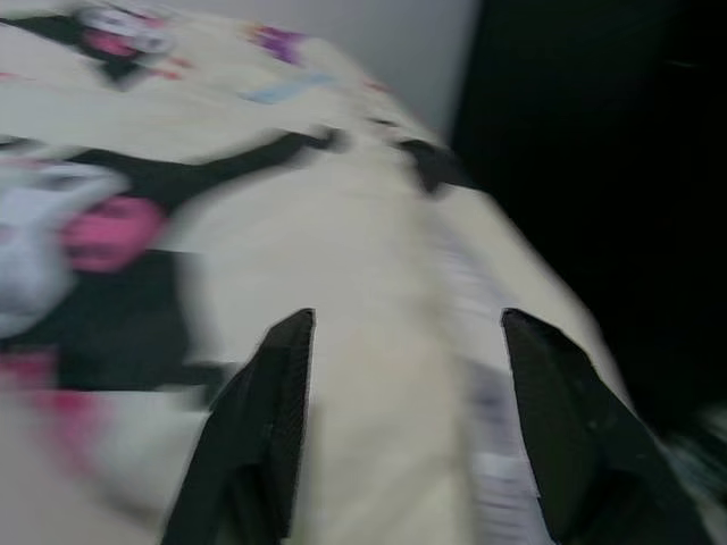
Am I right that the spot at pixel (127,221) is closer to the camera than the spot at pixel (410,469), or not? True or false? Answer: false
depth from camera for the spot at pixel (115,220)
Roughly is fine. Answer: ~8 inches
Tell me by how much the spot at pixel (574,102) is farther from the camera than the spot at pixel (173,293). Roughly is fine. Answer: ~24 inches
